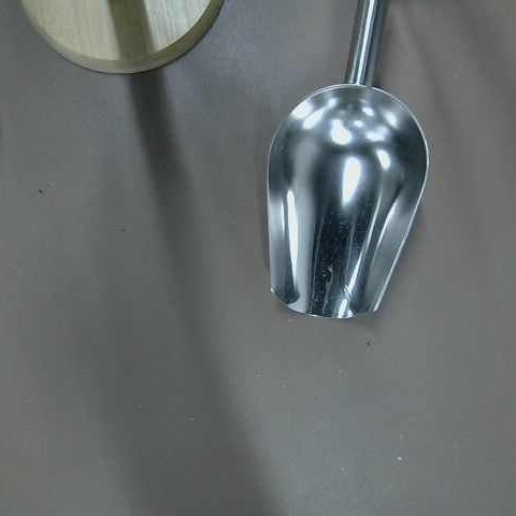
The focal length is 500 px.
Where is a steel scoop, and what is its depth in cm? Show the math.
Position in the image: (347, 163)
Edge pixels: (269, 159), (427, 159)
Size in pixels = 427 - 269 = 158 px
Physical size ~ 9.5 cm
Depth = focal length * physical size / size in pixels = 500 * 9.5 / 158 = 30.1 cm
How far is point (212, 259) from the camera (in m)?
0.34
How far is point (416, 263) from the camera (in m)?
0.34
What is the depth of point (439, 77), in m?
0.34
